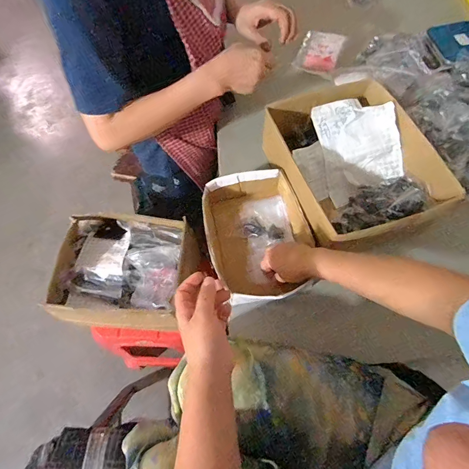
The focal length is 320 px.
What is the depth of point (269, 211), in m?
0.59
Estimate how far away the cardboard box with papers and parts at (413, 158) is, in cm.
63.7
